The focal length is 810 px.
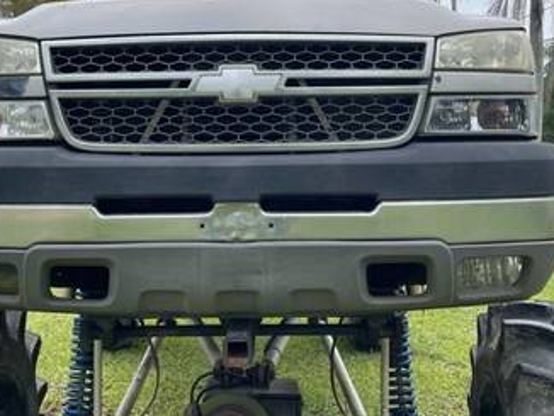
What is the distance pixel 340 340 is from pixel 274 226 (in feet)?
15.2

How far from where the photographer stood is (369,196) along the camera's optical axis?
6.86ft

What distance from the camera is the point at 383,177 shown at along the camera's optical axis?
2.09 metres

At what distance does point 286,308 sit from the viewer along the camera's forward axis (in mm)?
2102

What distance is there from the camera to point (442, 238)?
210cm

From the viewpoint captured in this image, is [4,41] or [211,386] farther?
[211,386]

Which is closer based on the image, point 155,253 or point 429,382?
point 155,253

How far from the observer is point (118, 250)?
6.75 feet

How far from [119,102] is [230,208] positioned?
436 mm

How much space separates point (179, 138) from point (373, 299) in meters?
0.66

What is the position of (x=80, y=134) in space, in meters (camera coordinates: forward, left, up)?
(2.18, 0.53, 0.20)

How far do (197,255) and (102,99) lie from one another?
508 mm

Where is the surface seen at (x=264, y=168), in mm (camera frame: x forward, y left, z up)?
(2059, 33, 100)

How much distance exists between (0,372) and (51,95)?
1.18 meters

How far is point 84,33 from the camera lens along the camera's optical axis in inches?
85.9

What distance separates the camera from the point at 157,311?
82.5 inches

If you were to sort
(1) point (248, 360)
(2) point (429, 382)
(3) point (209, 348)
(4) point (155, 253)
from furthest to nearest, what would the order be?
1. (2) point (429, 382)
2. (3) point (209, 348)
3. (1) point (248, 360)
4. (4) point (155, 253)

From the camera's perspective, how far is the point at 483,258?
2147 millimetres

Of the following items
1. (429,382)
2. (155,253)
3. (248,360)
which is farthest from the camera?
(429,382)

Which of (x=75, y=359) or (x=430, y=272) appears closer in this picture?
(x=430, y=272)

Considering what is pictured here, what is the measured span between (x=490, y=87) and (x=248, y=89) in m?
0.67

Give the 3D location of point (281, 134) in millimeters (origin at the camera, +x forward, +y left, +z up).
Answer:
(2185, -11, 197)

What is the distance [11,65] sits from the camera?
219 centimetres
